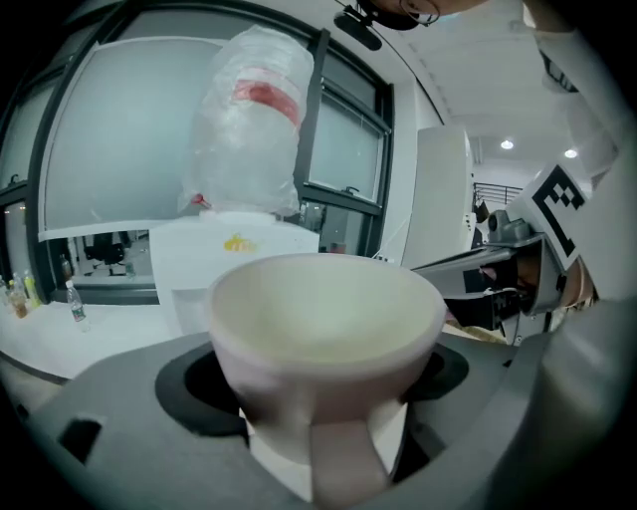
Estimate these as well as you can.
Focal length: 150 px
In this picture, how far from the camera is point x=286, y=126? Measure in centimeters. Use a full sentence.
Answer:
Point x=286, y=126 sits 24.3 cm from the camera.
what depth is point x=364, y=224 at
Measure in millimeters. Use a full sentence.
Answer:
Point x=364, y=224 sits 1443 mm from the camera.
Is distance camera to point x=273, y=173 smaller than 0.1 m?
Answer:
no
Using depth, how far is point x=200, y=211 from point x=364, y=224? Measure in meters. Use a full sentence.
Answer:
Measured in 3D, the distance from point x=200, y=211 to point x=364, y=224 is 1.394 m.
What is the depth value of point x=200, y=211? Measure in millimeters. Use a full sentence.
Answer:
Looking through the camera, point x=200, y=211 is about 250 mm away.
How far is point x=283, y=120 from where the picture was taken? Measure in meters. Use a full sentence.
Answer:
In camera coordinates, point x=283, y=120 has a depth of 0.231 m.
